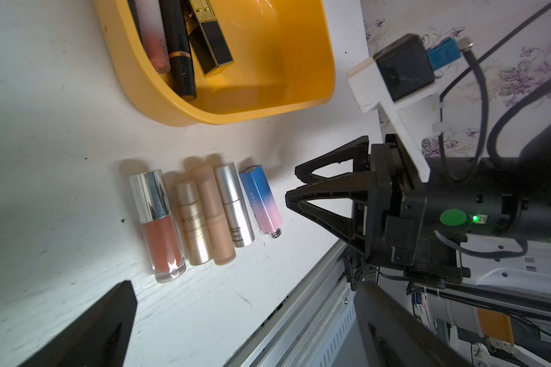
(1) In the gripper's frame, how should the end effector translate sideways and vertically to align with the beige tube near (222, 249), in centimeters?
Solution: It's 2.6 centimeters to the left and 5.7 centimeters down in the gripper's frame.
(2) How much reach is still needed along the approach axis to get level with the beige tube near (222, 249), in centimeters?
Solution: 7.9 centimeters ahead.
